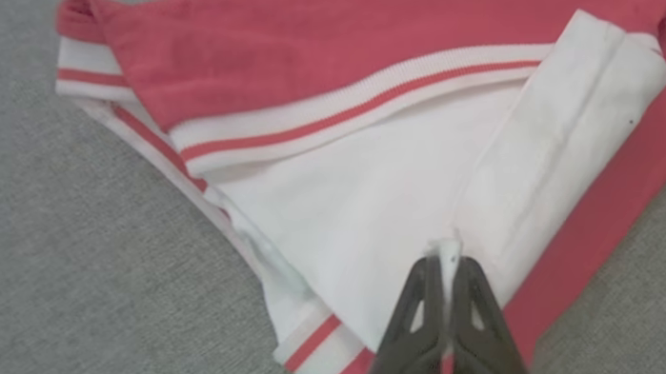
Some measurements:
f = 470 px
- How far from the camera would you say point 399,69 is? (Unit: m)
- 0.182 m
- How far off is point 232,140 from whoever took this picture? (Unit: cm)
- 17.2 cm
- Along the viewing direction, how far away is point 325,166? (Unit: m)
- 0.165 m
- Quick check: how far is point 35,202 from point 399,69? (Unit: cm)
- 13.5 cm
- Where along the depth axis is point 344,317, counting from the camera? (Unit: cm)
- 13.4 cm
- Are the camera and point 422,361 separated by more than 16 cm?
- no
